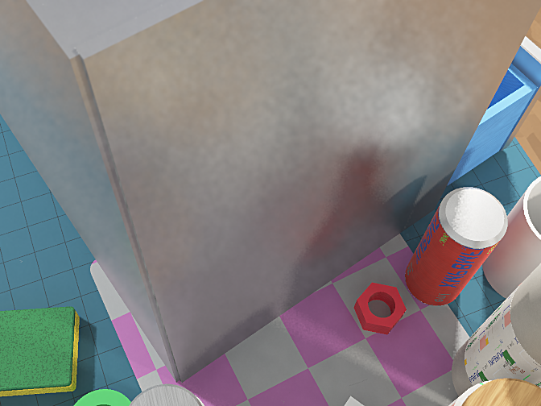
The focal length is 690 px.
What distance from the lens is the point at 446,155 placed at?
563 millimetres

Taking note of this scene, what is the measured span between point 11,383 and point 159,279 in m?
0.249

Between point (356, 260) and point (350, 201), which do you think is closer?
point (350, 201)

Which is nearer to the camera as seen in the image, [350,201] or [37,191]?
[350,201]

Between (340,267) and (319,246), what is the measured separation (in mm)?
96

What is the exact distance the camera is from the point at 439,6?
0.351 meters

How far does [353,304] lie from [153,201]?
0.350 meters

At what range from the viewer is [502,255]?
610 mm

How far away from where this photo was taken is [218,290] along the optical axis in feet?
1.545

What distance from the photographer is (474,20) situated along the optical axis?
39.2cm

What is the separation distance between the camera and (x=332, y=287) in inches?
25.17

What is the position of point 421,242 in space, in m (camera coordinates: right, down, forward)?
(0.128, 0.033, 0.587)

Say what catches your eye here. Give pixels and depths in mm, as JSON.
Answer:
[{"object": "can", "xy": [455, 245], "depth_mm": 527}, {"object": "nut", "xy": [383, 296], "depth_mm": 625}, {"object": "sponge", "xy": [10, 353], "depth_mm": 576}]

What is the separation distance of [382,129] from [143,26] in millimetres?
232

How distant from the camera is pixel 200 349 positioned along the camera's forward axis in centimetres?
55.1

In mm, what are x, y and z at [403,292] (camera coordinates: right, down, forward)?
(124, 83, 640)

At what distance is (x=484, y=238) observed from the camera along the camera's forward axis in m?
0.519
